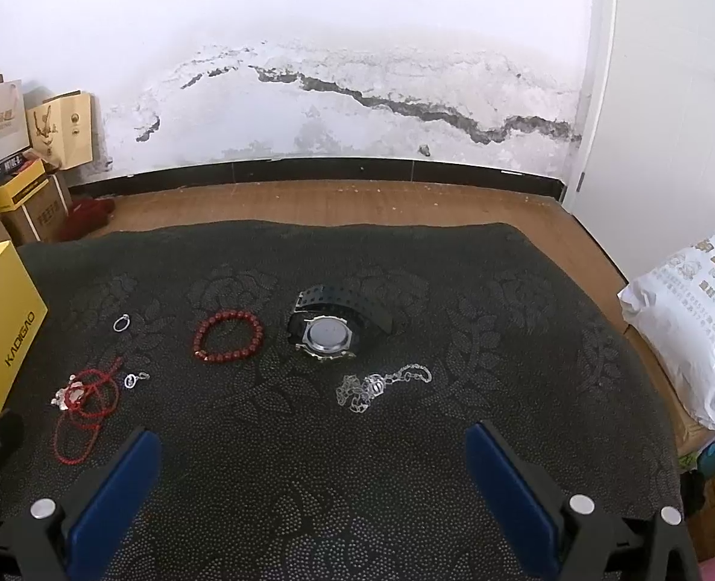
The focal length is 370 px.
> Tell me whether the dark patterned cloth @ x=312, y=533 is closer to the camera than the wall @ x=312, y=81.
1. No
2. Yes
2
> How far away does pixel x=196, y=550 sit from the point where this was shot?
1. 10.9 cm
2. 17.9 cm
2
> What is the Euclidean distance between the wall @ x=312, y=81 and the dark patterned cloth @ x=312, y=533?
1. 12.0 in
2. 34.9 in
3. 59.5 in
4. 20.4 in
3
